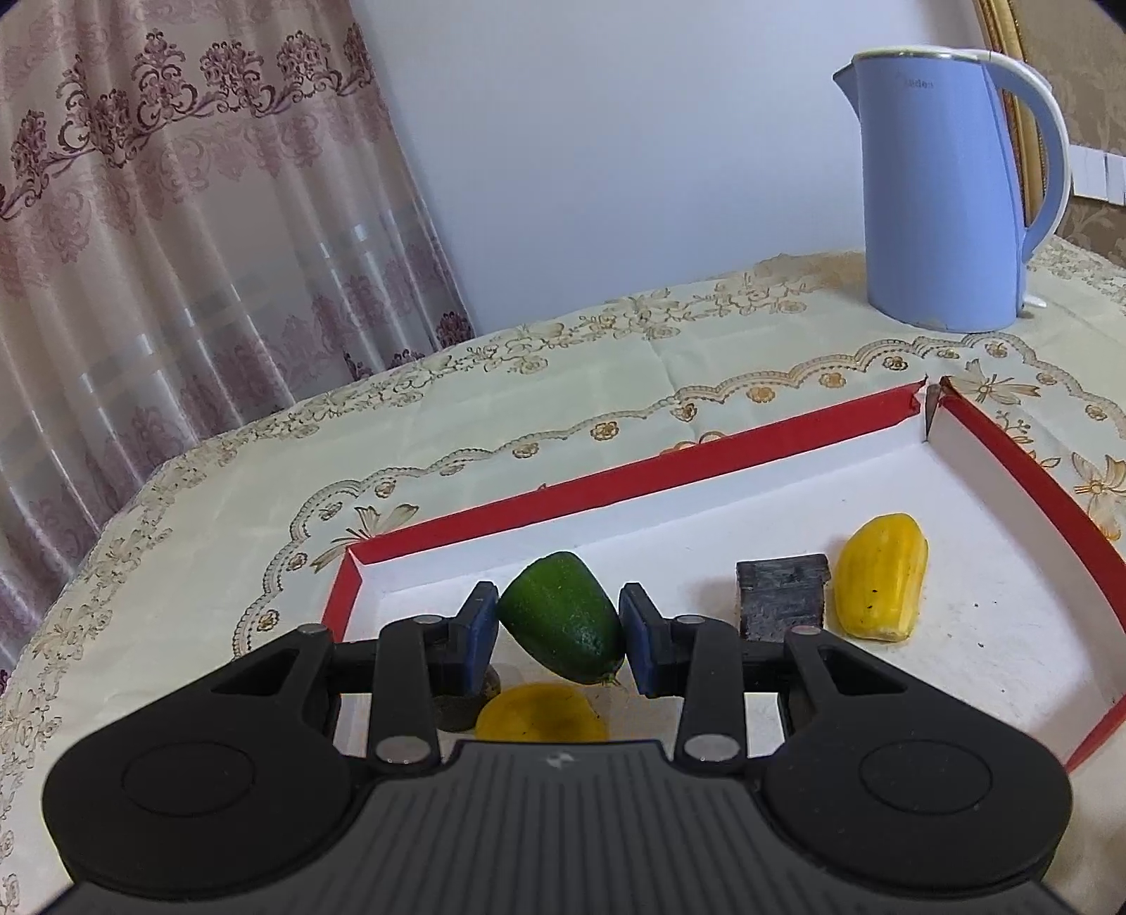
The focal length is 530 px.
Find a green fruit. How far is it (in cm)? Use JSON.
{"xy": [553, 608], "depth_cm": 13.2}
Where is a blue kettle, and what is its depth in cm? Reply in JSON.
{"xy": [948, 243], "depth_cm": 29.8}
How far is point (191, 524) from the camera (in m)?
0.415
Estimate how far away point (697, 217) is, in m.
1.024
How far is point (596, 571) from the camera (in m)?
0.239
